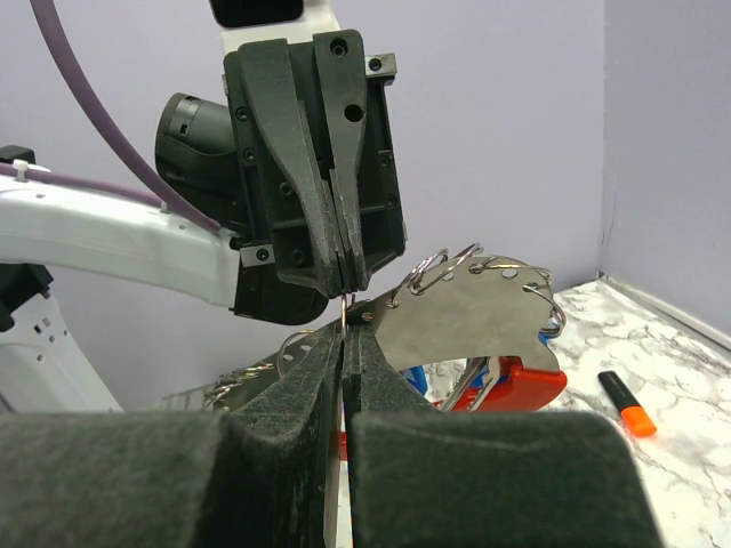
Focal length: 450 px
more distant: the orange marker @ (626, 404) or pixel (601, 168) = Pixel (601, 168).
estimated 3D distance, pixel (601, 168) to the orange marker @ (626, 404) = 0.428 metres.
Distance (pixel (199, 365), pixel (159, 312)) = 0.118 metres.
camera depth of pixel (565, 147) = 0.747 metres.
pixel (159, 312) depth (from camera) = 0.696 metres.
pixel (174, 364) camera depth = 0.742 metres.
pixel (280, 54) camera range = 0.182 metres.
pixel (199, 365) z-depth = 0.753 metres.
